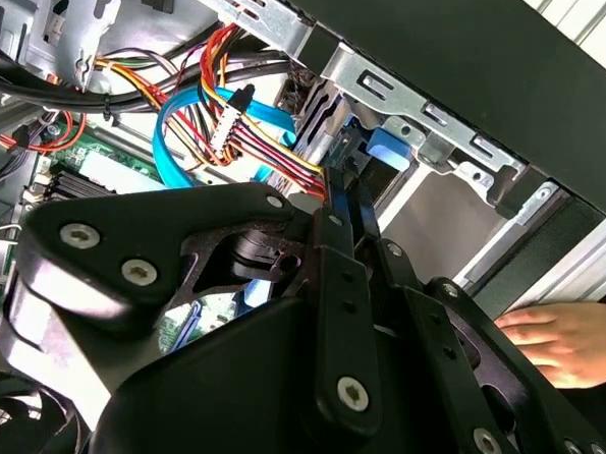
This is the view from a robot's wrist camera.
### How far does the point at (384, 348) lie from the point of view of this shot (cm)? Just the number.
8.9

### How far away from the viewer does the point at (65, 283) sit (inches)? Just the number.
2.6

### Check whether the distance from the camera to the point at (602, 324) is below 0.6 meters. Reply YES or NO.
YES

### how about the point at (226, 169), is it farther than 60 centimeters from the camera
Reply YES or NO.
NO

